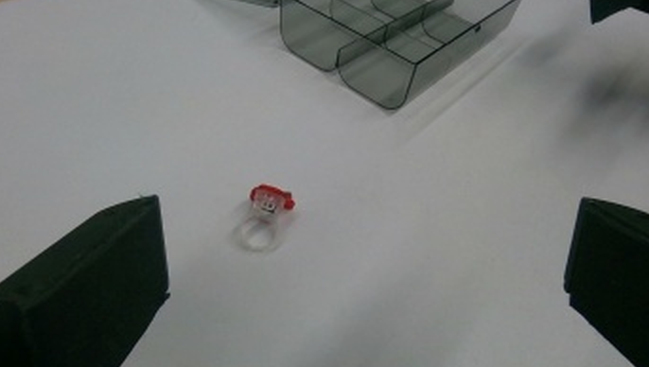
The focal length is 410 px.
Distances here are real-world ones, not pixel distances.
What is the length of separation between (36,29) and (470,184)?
1.129 ft

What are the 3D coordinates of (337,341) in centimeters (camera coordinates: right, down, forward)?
(0.6, 7.4, 19.2)

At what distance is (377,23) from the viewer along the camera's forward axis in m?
0.38

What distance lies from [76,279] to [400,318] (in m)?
0.17

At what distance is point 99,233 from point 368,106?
0.25 metres

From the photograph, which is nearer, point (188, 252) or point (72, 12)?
point (188, 252)

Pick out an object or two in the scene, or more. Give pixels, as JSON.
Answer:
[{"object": "ring", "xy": [265, 214]}]

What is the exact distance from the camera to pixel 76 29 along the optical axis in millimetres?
325

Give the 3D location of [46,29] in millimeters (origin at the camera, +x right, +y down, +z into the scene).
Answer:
(-217, -120, 321)

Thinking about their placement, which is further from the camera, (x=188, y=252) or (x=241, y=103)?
(x=241, y=103)

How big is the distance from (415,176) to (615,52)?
297 mm

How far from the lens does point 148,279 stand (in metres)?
0.08

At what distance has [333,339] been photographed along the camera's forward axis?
192 mm

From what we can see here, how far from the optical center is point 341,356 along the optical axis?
18.7cm

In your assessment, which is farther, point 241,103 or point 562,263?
point 241,103

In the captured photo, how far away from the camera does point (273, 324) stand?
0.635 feet

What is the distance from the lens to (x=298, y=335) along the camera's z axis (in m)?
0.19

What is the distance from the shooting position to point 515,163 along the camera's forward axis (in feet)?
0.93
